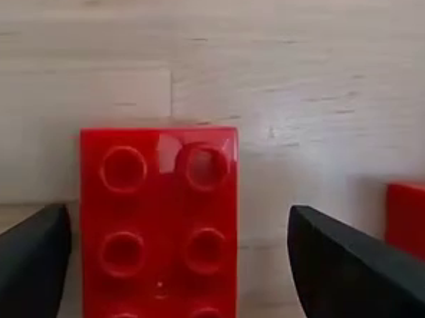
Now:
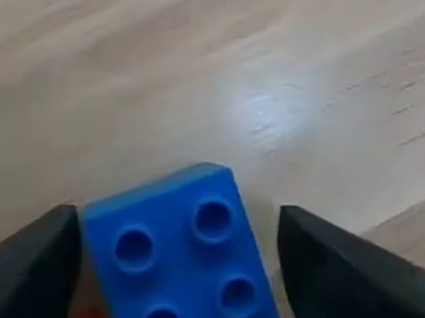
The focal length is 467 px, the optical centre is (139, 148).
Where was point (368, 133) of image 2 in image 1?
out of view
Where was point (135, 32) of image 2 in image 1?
out of view
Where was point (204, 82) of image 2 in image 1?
out of view
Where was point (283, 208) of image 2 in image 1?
on the gripper
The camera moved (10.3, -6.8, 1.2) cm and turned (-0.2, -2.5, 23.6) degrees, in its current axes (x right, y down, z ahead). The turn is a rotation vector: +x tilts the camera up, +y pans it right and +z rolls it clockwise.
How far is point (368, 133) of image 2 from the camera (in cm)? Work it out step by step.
In image 1: out of view, so can't triangulate
Depth ≈ 11.0 cm
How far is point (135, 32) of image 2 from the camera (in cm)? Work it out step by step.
In image 1: out of view, so can't triangulate
Depth ≈ 10.3 cm
